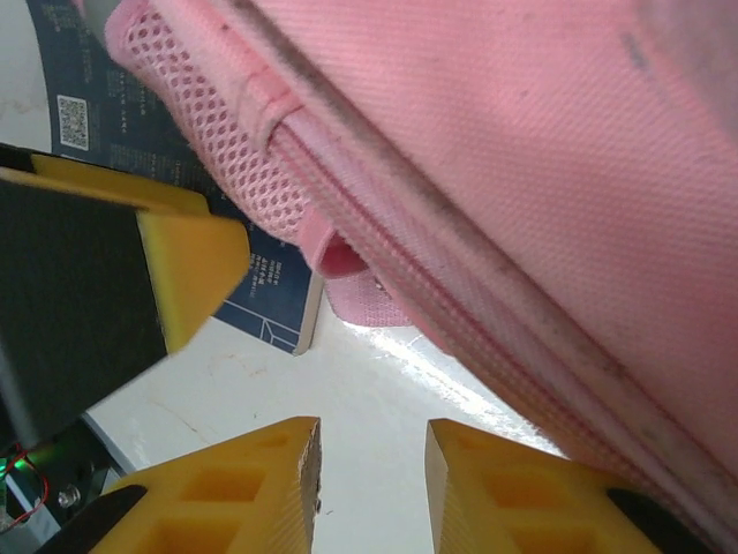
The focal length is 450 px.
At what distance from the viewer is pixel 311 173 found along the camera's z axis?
0.244ft

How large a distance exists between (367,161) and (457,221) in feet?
0.056

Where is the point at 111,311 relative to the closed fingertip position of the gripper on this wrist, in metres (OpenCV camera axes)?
(-0.057, -0.026, 0.005)

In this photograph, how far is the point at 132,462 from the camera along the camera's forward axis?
0.848 ft

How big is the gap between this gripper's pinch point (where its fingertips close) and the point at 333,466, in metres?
0.102

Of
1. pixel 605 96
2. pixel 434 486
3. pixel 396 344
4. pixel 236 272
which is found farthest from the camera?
pixel 396 344

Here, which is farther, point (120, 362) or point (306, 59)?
point (120, 362)

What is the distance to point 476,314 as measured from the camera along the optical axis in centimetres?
7.1

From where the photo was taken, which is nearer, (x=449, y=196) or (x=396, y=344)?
(x=449, y=196)

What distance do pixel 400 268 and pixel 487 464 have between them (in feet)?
0.111

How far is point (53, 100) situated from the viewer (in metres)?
0.243

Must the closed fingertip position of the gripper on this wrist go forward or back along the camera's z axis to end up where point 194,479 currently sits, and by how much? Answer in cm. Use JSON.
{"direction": "back", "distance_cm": 2.6}

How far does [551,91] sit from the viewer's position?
6.1cm

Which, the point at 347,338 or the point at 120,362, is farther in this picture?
the point at 347,338

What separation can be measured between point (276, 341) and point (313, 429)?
10.4 centimetres

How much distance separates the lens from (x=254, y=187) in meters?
0.115

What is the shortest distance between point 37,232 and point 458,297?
3.21 inches

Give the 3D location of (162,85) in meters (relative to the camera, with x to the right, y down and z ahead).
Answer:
(-0.052, -0.049, 0.115)

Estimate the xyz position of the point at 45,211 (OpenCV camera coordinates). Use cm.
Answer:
(-6.3, -1.3, 8.8)

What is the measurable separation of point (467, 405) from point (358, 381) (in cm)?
4.3

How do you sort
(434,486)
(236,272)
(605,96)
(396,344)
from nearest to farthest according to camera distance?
(605,96)
(434,486)
(236,272)
(396,344)

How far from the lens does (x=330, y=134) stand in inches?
2.85

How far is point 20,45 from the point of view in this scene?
27.0 centimetres

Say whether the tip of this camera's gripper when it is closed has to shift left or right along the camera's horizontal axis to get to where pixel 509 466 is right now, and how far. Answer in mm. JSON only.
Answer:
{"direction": "right", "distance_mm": 21}

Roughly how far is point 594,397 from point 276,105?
68 mm

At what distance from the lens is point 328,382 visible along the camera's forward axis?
18.1 centimetres

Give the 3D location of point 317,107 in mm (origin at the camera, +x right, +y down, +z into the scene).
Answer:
(-8, -27, 72)
